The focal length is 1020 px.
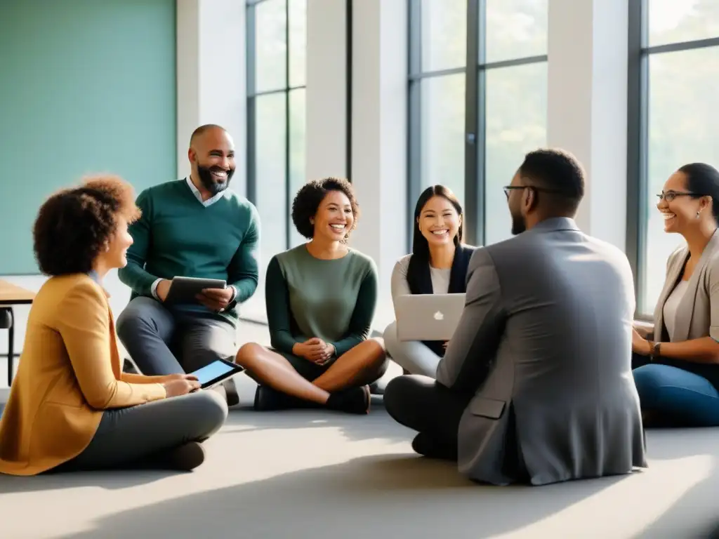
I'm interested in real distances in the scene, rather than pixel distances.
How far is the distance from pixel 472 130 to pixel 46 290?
4889mm

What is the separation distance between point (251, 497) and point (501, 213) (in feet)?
15.7

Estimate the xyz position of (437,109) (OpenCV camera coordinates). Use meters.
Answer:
(0.65, -1.34, 8.54)

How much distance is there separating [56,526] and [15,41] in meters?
9.35

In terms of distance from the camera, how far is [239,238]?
566 centimetres

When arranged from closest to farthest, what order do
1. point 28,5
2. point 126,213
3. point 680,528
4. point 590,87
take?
point 680,528 < point 126,213 < point 590,87 < point 28,5

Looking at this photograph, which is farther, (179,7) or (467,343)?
(179,7)

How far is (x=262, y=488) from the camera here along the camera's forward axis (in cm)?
358

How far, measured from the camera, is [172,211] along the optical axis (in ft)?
18.2

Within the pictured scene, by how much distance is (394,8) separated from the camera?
337 inches

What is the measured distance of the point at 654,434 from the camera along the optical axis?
14.9ft

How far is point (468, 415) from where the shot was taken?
359 centimetres

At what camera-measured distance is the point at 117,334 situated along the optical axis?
16.5 feet

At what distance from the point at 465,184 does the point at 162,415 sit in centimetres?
476

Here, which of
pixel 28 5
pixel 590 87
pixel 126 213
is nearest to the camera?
pixel 126 213

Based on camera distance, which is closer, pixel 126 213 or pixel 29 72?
pixel 126 213

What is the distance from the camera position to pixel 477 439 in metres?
3.56

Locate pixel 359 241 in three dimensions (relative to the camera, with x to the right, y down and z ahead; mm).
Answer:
(-3, -244, 8969)

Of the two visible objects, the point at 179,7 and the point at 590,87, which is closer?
the point at 590,87

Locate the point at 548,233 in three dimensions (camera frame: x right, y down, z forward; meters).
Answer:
(0.65, -0.12, 3.52)

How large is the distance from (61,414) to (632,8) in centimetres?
452

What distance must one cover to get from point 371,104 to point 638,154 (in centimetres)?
282

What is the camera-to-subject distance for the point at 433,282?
517 cm
